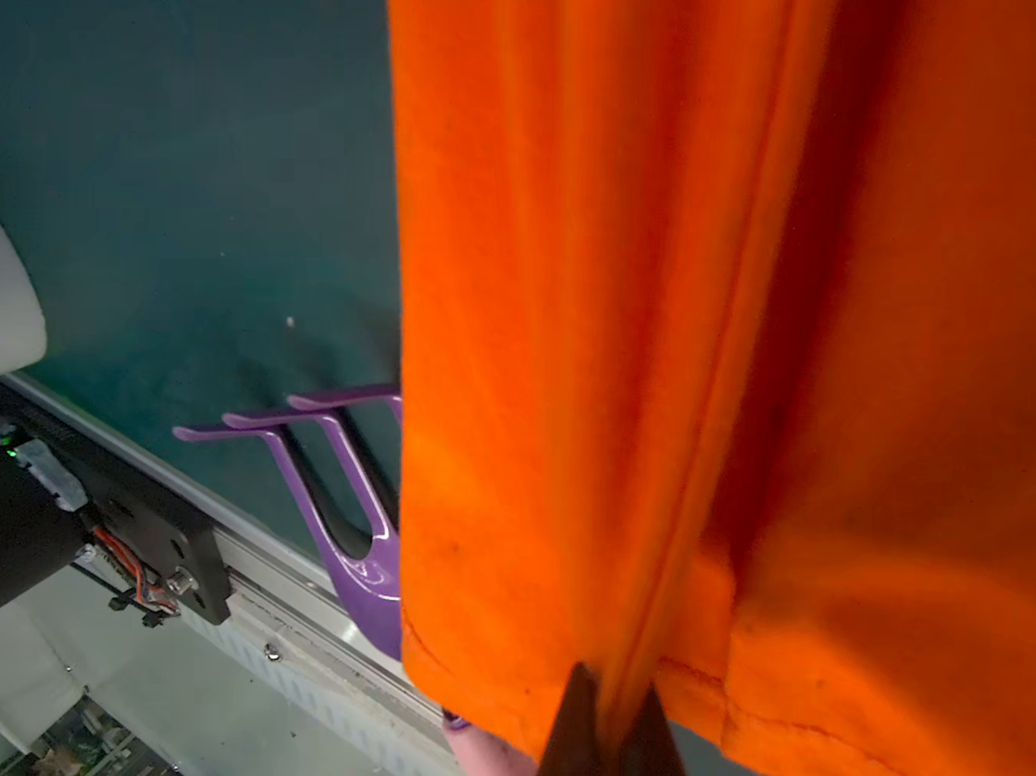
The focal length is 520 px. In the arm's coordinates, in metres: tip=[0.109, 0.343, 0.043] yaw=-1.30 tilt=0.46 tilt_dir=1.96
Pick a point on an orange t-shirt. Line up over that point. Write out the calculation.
Orange t-shirt: at (870, 255)
Going straight down, the gripper lands at: (648, 571)
Error right in the picture ≈ 0.029 m
Error up in the picture ≈ 0.072 m
Picture right, in the arm's axes = (cos(yaw), sin(yaw)) = (cos(-1.30), sin(-1.30)) = (0.267, -0.964)
Picture up, in the arm's axes = (-sin(yaw), cos(yaw)) = (0.964, 0.267)
Move = error right × picture right + error up × picture up = 0.029 × (0.267, -0.964) + 0.072 × (0.964, 0.267) = (0.077, -0.009) m
Goal = tip + move = (0.109, 0.343) + (0.077, -0.009) = (0.186, 0.334) m
Length of the move = √(0.077² + (-0.009)²) = 0.078 m
Lined up before the move (within 0.02 m)? 0.078 ≥ 0.02, so no
